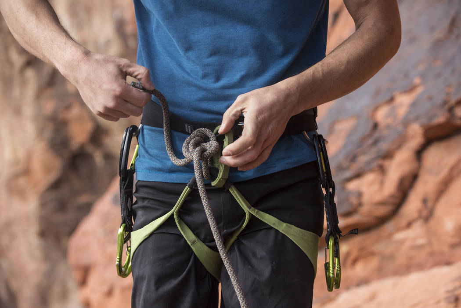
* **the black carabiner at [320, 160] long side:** 9.6 cm.
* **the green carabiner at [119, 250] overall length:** 10.0 cm.
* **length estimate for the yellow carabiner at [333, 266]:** 9.8 cm.
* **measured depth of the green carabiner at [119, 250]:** 118.2 cm.
